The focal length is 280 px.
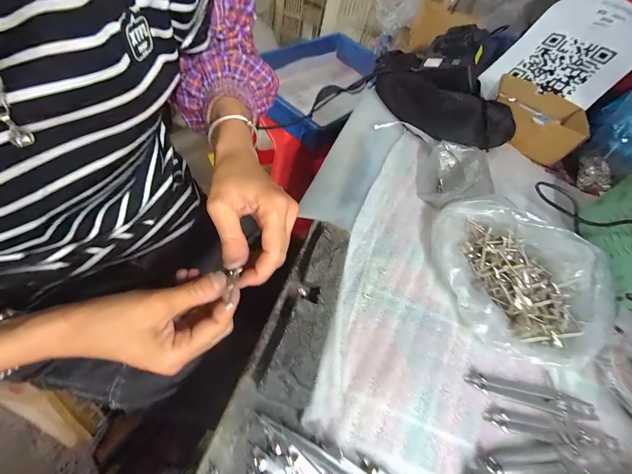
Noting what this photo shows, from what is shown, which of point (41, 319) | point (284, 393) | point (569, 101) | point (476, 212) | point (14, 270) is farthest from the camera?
point (569, 101)

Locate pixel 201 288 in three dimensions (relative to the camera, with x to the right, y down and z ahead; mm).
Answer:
(-91, 41, 224)

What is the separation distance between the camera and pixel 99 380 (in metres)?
0.289

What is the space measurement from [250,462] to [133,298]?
14.5cm

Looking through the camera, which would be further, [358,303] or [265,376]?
[358,303]

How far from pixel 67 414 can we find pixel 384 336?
407 mm

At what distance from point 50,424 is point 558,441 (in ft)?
1.936

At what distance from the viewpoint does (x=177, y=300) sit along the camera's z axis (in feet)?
0.692

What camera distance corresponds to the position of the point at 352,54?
0.880 metres

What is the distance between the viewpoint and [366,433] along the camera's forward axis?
22.7cm

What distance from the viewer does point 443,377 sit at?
0.264 metres

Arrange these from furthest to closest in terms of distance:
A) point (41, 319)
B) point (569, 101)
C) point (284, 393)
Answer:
point (569, 101), point (284, 393), point (41, 319)

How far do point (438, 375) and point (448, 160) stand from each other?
1.026 ft

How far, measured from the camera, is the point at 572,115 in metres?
0.515

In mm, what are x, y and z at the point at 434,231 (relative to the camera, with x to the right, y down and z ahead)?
(144, -7, 343)

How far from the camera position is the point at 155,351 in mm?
197

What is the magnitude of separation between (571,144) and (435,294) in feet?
1.312

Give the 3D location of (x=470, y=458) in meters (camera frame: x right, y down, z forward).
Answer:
(0.129, 0.185, 0.236)

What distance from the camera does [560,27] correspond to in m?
0.599

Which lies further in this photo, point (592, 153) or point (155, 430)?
point (592, 153)

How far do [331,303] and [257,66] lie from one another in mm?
276

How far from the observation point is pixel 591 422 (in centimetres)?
26.7

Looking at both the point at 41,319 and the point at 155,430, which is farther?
the point at 155,430
